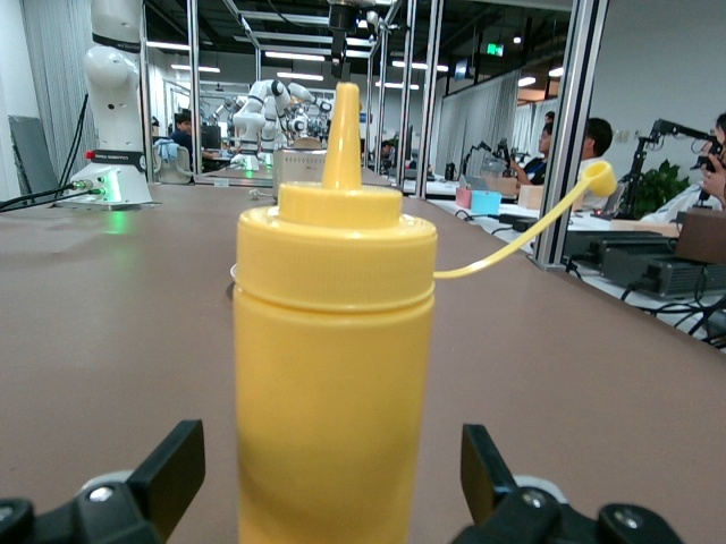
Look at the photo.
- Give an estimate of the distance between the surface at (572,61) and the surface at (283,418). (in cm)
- about 80.4 centimetres
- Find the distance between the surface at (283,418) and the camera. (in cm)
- about 12.8 centimetres
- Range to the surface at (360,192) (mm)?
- about 123 millimetres
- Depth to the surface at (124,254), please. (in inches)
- about 27.7 inches
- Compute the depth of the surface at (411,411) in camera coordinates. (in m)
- about 0.139 metres
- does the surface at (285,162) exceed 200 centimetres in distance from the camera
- no
